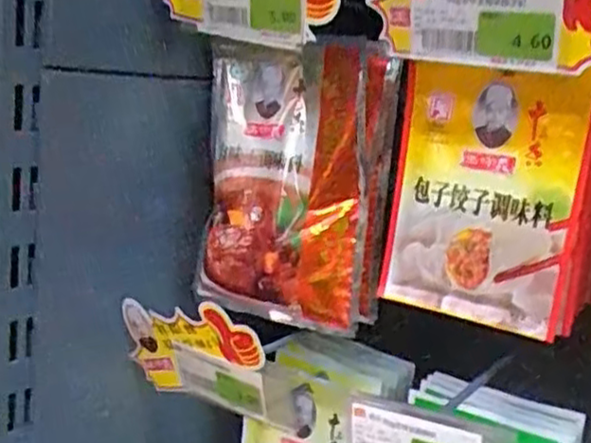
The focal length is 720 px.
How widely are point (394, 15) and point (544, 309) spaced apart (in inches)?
7.87

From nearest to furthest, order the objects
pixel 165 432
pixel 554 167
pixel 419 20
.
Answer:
pixel 419 20 → pixel 554 167 → pixel 165 432

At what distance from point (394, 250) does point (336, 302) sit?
0.055 m

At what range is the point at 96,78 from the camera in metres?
0.485

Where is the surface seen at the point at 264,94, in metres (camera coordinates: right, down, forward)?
(-0.022, -0.091, 0.510)

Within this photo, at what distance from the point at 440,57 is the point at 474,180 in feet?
0.336

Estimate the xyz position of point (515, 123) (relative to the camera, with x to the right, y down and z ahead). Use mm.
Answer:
(133, -59, 428)

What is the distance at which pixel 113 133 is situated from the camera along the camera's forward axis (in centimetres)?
56.5

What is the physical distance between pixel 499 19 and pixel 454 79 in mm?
94

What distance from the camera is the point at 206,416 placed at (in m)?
0.771

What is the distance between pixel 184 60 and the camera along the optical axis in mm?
514

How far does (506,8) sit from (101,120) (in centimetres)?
32.2

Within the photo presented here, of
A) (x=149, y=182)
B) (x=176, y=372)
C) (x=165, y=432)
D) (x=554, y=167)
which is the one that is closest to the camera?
(x=554, y=167)

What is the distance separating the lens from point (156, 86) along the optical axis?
0.528m

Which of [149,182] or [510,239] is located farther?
[149,182]

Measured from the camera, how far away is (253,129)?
20.33 inches

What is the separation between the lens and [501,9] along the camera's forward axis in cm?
34.5

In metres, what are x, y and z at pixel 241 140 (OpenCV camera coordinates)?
(-0.039, -0.059, 0.519)

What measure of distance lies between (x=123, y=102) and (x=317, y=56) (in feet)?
0.493

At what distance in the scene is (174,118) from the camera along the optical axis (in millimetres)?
570

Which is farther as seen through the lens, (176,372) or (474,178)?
(176,372)

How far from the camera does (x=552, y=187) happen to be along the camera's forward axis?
0.417 m

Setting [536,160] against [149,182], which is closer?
[536,160]
